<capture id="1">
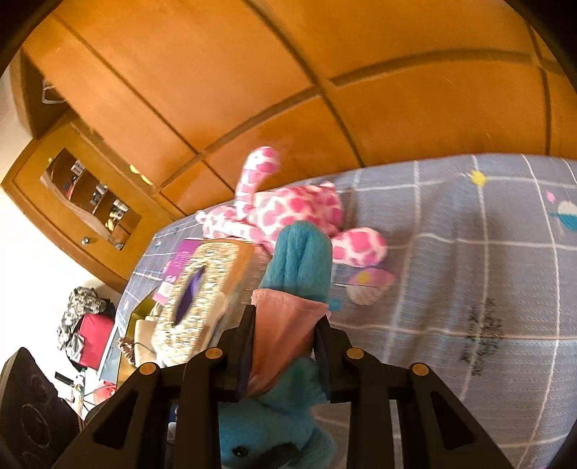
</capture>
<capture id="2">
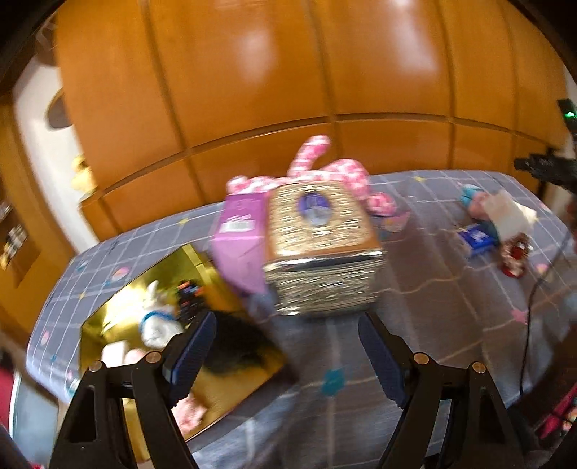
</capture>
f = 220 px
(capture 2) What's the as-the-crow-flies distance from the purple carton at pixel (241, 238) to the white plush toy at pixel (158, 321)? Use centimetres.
Around 15.4 cm, point to point.
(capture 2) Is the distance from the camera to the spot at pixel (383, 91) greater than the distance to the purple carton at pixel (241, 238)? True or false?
True.
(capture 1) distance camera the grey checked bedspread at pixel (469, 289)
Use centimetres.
I'd estimate 16.5 cm.
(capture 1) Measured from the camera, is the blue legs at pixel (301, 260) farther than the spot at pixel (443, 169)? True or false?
False.
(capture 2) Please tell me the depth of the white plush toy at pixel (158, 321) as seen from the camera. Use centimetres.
Roughly 24.0 cm.
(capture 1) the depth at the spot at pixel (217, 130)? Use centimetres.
The spot at pixel (217, 130) sits about 43.5 cm away.
